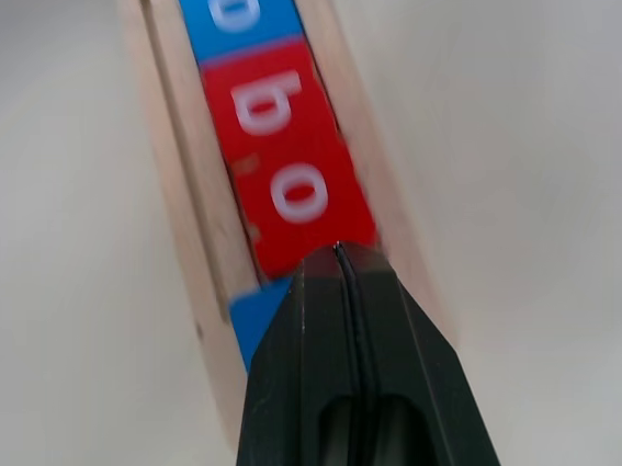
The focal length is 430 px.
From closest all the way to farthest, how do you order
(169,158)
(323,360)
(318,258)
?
(323,360)
(318,258)
(169,158)

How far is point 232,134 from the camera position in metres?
0.11

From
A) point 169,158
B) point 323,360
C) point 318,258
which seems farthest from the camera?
point 169,158

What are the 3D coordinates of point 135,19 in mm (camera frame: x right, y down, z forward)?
(-50, -61, 122)

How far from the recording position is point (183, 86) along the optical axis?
0.385ft

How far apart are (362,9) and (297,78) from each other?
0.127ft

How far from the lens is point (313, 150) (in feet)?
0.37

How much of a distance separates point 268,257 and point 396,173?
0.146 ft

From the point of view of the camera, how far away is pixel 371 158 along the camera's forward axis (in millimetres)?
115

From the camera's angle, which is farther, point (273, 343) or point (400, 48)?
point (400, 48)

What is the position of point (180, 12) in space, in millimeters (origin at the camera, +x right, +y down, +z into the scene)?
(-37, -62, 120)

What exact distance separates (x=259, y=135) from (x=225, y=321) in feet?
0.16

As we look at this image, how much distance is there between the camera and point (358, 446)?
0.06 m

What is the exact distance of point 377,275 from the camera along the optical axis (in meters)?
0.07

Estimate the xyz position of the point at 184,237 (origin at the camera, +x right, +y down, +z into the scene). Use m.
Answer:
(-0.033, 0.001, 0.113)

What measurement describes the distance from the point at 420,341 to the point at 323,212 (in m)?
0.05

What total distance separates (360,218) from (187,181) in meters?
0.05

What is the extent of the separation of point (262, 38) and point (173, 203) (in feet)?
0.17

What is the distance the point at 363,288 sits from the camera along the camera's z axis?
0.228 ft

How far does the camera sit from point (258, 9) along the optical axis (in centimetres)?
11.9

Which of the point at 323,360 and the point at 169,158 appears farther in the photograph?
the point at 169,158

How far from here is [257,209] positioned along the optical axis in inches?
4.35
